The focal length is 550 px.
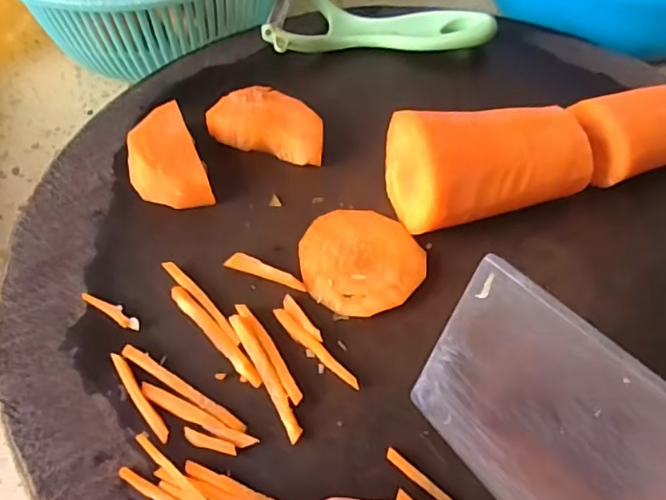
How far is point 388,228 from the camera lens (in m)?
0.228

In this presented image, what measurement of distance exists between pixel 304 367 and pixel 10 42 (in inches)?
13.20

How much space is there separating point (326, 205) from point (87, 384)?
0.386 feet

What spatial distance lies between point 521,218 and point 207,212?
0.135 meters

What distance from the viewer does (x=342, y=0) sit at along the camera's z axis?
423 millimetres

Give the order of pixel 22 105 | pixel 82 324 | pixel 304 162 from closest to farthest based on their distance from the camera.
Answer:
pixel 82 324
pixel 304 162
pixel 22 105

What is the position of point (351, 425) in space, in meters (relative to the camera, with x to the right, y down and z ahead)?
(0.006, 0.058, 0.183)

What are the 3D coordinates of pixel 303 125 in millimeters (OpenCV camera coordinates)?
(-14, -57, 254)

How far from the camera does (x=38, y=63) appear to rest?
379mm

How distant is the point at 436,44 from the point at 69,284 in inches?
8.83

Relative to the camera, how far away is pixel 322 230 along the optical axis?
8.90 inches

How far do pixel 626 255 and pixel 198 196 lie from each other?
0.178 meters

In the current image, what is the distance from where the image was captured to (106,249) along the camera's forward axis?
228 mm

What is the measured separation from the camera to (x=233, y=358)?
7.61 inches

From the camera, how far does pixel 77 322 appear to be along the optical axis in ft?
0.675

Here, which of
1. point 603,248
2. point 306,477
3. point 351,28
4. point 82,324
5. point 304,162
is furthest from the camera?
point 351,28

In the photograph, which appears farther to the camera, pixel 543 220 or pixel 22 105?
pixel 22 105

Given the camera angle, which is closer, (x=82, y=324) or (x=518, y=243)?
(x=82, y=324)

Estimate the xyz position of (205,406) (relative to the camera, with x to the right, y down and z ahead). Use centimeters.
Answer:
(-4.3, 5.2, 18.3)

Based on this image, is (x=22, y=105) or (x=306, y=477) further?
(x=22, y=105)

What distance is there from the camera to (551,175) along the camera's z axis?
22.0 cm

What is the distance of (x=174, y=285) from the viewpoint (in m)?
0.211

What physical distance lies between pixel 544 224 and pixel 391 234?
0.222ft
